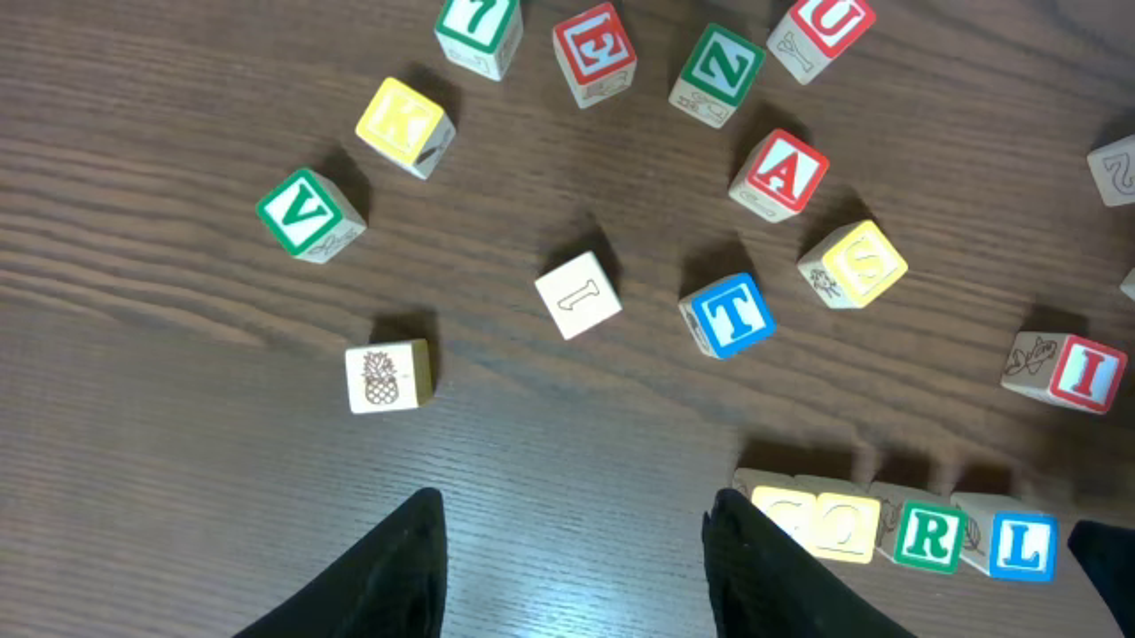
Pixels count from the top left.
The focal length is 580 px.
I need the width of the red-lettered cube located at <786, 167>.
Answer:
33 mm
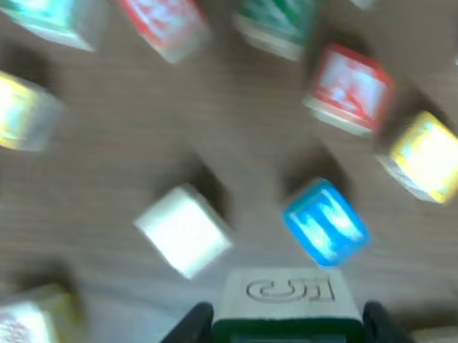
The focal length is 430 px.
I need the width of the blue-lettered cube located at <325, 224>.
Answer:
32 mm
